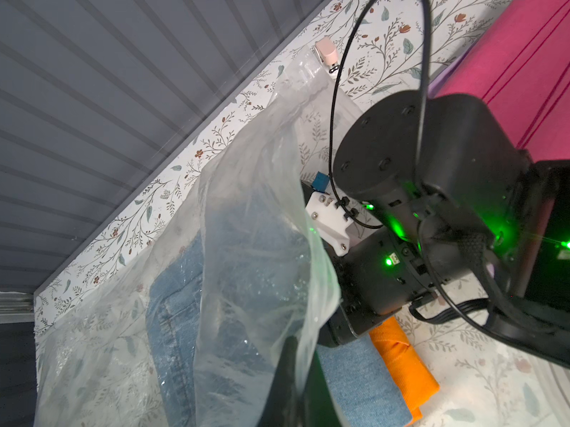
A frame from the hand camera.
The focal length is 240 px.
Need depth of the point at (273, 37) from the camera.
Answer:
Its depth is about 48.8 cm.
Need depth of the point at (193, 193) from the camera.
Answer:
Its depth is about 44.8 cm.
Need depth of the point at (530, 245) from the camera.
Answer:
Its depth is about 10.8 cm.
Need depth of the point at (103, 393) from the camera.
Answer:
Its depth is about 41.0 cm.
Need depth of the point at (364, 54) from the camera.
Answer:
Its depth is about 38.6 cm.
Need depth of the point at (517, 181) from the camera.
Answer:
Its depth is about 11.2 cm.
